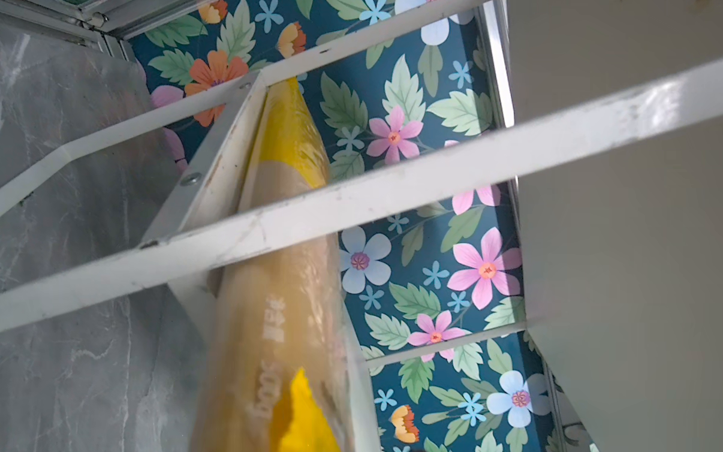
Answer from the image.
Along the viewing direction, how far away is point [618, 289]? Answer in a sentence.
Answer:
The z-distance from the camera to point [618, 289] is 0.230 m.
How far is point [185, 210] from me, looking through this camera? Answer in a sentence.
Answer:
The camera sees point [185, 210] at a depth of 0.114 m.
the depth at point [509, 394]? Answer in a sentence.
Answer:
Point [509, 394] appears at a camera distance of 0.593 m.
